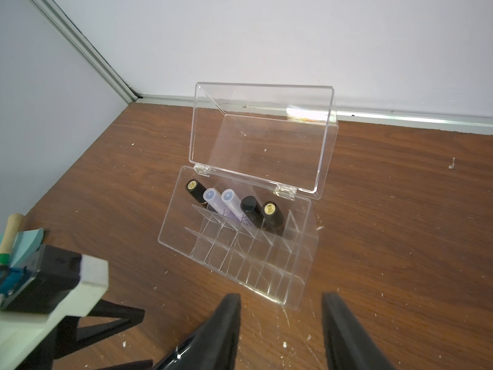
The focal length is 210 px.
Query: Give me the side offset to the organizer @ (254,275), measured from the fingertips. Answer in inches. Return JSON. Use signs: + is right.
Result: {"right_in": -0.9}
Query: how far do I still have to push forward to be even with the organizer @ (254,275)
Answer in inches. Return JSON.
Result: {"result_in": 5.4}
